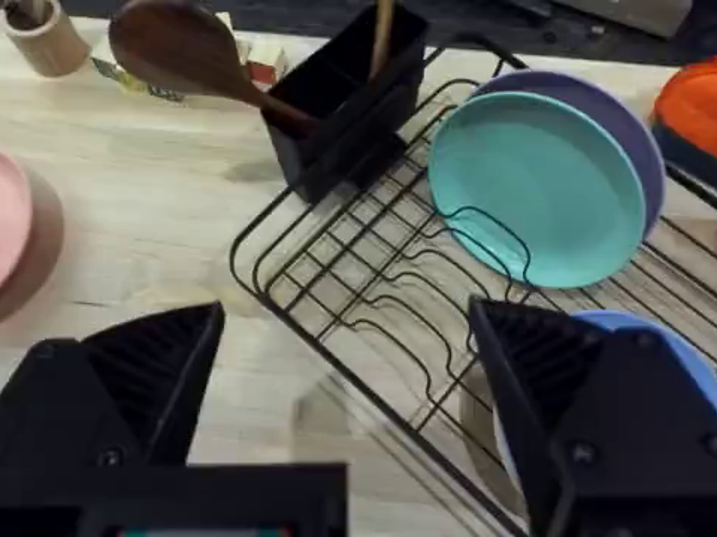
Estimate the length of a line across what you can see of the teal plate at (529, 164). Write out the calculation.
Actual size ≈ 17.2 cm
Opposite edges: (445, 121), (628, 258)
Apparent size = √((628 - 445)² + (258 - 121)²) = 229 px
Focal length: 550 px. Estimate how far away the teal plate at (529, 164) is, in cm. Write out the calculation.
Depth = focal length × actual size / apparent size = 550 × 17.2 / 229 = 41.3 cm
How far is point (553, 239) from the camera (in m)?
0.450
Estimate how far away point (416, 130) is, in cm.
54.7
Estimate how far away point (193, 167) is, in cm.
53.2
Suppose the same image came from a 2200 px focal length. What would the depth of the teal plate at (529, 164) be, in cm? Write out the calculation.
Depth = focal length × actual size / apparent size = 2200 × 17.2 / 229 = 165.2 cm
